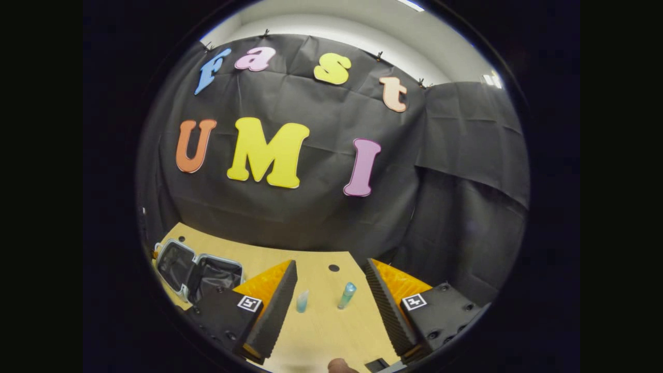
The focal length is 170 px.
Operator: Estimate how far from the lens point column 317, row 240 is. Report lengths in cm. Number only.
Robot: 82.0
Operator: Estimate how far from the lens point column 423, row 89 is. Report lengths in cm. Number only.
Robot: 86.0
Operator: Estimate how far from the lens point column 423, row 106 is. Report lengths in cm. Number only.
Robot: 87.3
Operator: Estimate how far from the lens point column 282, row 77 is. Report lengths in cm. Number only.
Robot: 59.9
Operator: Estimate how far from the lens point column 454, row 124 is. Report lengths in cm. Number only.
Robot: 70.4
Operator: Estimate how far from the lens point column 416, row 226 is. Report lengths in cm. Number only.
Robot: 89.6
